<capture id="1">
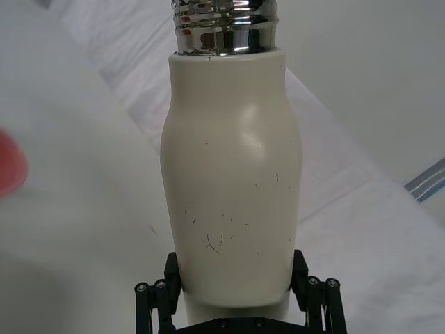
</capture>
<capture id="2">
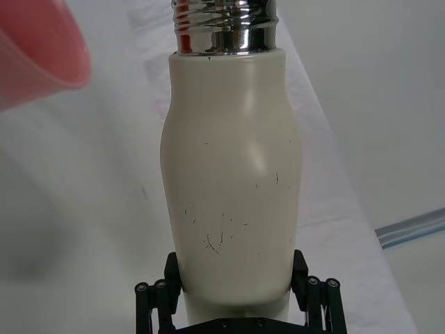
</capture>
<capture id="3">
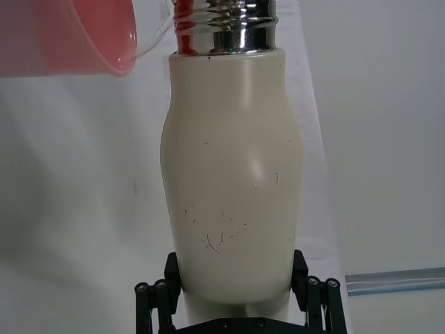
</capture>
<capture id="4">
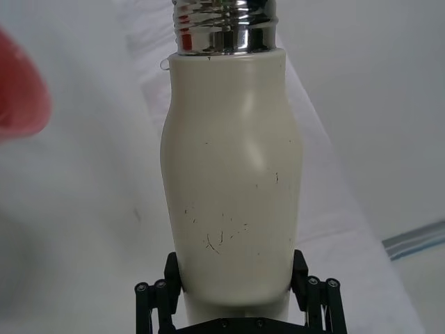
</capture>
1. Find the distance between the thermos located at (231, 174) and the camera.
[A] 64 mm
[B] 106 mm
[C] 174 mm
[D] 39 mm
B
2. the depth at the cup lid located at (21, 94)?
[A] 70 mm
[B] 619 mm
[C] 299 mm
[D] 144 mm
D
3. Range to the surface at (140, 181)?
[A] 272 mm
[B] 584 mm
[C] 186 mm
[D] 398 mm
D
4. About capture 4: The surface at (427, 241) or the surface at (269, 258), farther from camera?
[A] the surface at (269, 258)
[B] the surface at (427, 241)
B
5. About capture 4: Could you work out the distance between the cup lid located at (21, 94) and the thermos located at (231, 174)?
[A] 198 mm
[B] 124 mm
B
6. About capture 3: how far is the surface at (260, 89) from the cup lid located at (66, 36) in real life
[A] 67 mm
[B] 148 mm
A
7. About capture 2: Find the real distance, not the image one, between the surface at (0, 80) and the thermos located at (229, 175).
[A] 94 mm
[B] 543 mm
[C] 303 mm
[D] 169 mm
A
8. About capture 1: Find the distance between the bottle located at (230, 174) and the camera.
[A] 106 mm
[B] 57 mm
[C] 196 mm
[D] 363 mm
A
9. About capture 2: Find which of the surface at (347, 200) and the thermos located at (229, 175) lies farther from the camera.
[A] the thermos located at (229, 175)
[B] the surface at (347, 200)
B
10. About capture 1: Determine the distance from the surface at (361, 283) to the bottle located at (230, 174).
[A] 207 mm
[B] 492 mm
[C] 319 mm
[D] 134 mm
B
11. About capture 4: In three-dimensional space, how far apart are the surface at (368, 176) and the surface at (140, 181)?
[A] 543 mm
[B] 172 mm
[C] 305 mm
A
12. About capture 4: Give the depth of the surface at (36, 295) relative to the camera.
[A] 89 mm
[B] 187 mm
B
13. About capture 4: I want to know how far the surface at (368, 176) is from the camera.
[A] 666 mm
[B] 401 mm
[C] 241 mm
A
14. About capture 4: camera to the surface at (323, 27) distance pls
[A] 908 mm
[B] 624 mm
B
